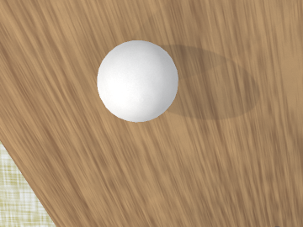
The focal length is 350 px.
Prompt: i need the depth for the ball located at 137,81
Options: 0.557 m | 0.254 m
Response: 0.254 m

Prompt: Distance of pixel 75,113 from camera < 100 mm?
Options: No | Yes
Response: No

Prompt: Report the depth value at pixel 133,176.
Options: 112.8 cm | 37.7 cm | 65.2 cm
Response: 37.7 cm

